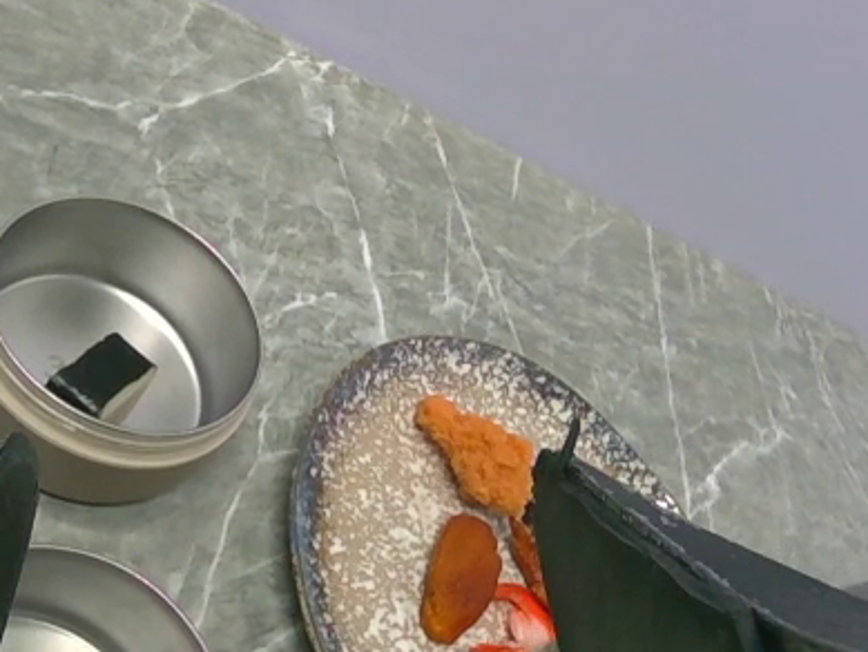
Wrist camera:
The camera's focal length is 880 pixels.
<question>Would pushing the orange crumbly chunk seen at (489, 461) toward the gripper mean moving it leftward in the camera's view?</question>
<answer>Yes.</answer>
<question>Suppose the picture is rotated 360 degrees. Which side of the gripper would the orange crumbly chunk then be on, left or right?</question>
<answer>Right.</answer>
